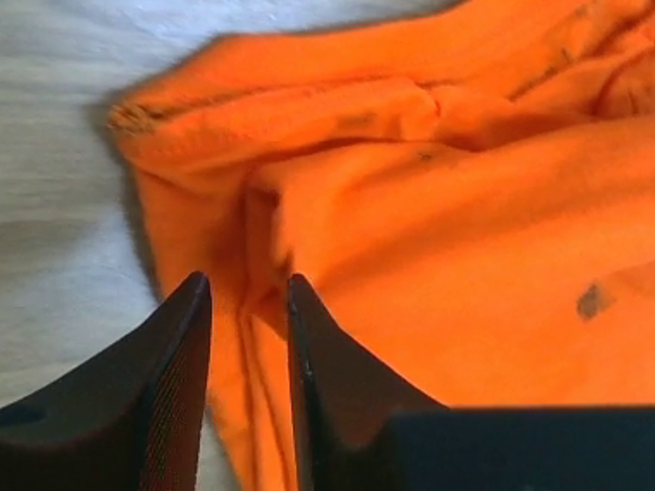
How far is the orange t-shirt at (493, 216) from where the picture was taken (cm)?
19.7 centimeters
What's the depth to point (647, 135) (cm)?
21.3 centimeters
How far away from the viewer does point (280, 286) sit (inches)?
6.9 inches
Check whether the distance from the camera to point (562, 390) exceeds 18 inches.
no
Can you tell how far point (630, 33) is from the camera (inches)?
9.6 inches
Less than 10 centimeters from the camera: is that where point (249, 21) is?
no
